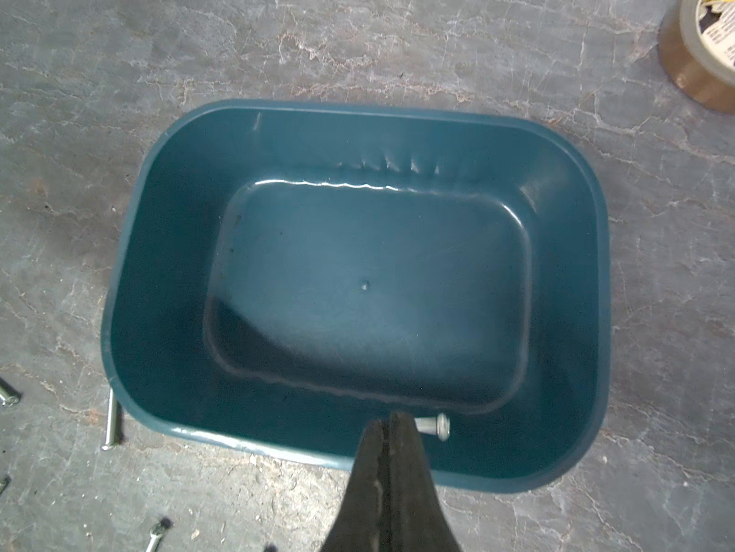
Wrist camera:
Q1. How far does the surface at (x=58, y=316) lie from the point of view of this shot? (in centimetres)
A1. roughly 25.2 centimetres

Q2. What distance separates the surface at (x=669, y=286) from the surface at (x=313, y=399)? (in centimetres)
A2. roughly 24.3 centimetres

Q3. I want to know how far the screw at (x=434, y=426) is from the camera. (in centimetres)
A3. roughly 18.5 centimetres

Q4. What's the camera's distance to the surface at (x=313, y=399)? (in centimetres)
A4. roughly 20.3 centimetres

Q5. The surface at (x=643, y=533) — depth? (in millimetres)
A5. roughly 174 millimetres

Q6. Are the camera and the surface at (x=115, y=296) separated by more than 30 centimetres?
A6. nope

